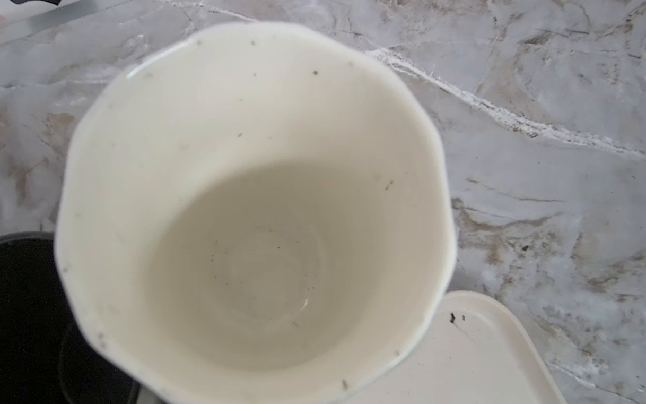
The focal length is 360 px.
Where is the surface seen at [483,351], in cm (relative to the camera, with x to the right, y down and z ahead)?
(8.9, 8.1, 21.8)

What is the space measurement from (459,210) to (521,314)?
66mm

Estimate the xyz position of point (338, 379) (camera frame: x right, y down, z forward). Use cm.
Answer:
(0.2, 3.2, 6.8)

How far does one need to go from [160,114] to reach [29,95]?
212 mm

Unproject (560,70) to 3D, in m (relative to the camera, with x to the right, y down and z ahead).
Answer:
(0.161, -0.084, 0.295)

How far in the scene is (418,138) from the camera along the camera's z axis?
0.275ft

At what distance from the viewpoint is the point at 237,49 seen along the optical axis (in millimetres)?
89

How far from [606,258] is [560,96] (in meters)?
0.106

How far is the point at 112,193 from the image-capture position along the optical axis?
0.081 meters

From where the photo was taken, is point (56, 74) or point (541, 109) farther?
point (541, 109)

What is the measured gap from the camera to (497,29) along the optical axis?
0.297 meters

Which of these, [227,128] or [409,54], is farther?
[409,54]

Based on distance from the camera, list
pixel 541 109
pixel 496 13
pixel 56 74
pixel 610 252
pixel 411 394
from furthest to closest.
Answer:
pixel 496 13 > pixel 541 109 > pixel 610 252 > pixel 56 74 > pixel 411 394

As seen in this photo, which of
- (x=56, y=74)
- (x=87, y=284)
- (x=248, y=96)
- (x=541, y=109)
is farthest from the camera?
(x=541, y=109)

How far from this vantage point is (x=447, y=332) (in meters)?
0.218

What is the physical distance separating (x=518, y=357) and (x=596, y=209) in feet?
0.354

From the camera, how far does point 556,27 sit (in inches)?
12.05

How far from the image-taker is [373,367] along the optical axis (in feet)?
0.222

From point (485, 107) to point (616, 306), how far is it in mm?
138

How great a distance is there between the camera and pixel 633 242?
0.261 metres

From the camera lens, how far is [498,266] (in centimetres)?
24.0

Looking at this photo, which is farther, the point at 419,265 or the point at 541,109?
the point at 541,109

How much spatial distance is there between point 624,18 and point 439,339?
0.878ft
